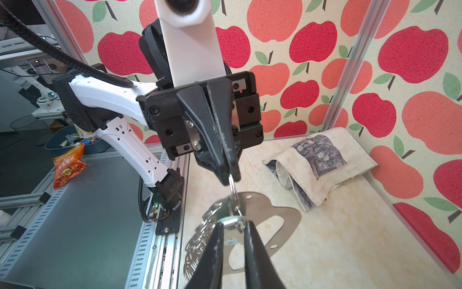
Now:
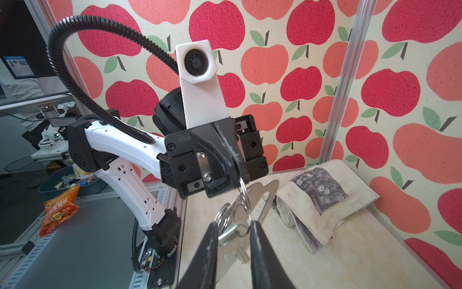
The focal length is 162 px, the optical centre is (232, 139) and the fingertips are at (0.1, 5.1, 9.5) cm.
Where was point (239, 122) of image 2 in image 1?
[237, 81]
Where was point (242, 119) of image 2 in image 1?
[241, 77]
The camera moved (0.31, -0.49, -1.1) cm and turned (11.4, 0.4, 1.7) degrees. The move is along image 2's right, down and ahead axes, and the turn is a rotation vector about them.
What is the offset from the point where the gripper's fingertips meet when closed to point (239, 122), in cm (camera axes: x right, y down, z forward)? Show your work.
Match in image 1: (237, 81)
Lens distortion: small
Without the rotation = (237, 81) rotated by (-11.4, -0.4, -1.7) degrees = (234, 115)
Disparity in y = 115 - 122 = -7 px, too small to triangulate
Depth ~ 16.8 cm
Right of the camera ~ 0.8 cm
Down from the camera ~ -1.6 cm
From the fingertips = (right, down, depth) - fingertips = (0.8, -1.6, 16.8) - (0.1, 5.1, 9.5) = (0.7, -6.7, 7.3) cm
Between the fingers? no
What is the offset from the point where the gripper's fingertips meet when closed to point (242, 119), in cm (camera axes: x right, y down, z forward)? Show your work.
Match in image 1: (241, 77)
Lens distortion: small
Without the rotation = (241, 77) rotated by (-11.4, -0.4, -1.7) degrees = (238, 112)
Disparity in y = 112 - 119 = -7 px, too small to triangulate
Depth ~ 16.8 cm
Right of the camera ~ 1.1 cm
Down from the camera ~ -1.9 cm
From the fingertips = (right, down, depth) - fingertips = (1.1, -1.9, 16.8) - (0.1, 5.1, 9.5) = (1.0, -7.0, 7.3) cm
Between the fingers? no
